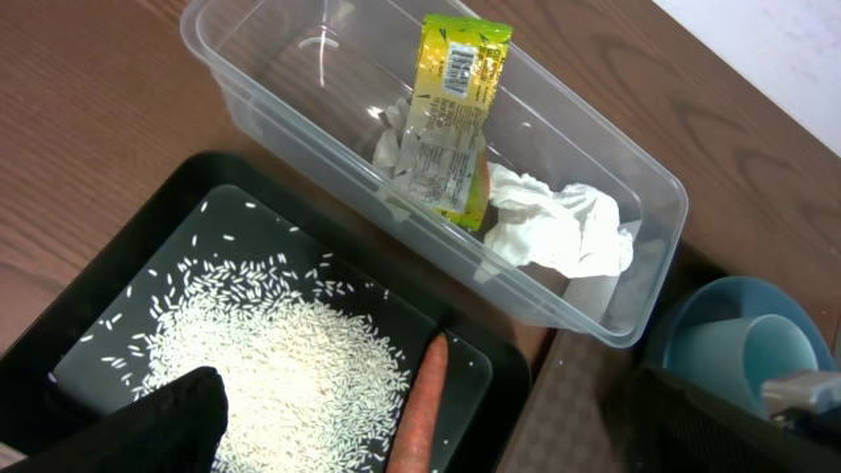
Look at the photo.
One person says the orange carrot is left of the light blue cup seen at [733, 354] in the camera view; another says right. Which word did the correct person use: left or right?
left
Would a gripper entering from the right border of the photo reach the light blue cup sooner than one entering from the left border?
yes
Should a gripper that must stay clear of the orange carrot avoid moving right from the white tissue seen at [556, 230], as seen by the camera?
no
